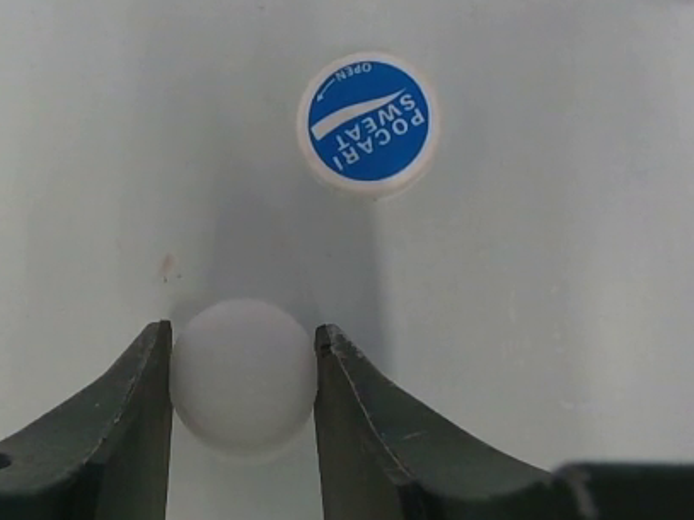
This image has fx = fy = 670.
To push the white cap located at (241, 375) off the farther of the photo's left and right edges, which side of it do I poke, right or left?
Left.

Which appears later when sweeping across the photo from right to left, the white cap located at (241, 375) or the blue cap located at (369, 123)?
The white cap.

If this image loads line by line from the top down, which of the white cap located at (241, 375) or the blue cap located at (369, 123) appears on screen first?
The blue cap.

